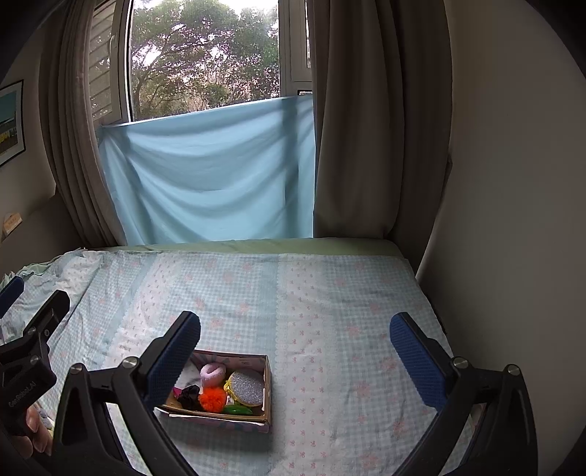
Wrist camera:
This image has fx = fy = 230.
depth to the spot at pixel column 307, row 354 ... 59.7 cm
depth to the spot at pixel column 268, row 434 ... 40.8 cm
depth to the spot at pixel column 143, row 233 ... 127.1 cm
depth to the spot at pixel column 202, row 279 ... 83.7 cm
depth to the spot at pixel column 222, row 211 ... 118.6 cm
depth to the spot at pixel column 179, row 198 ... 112.6 cm
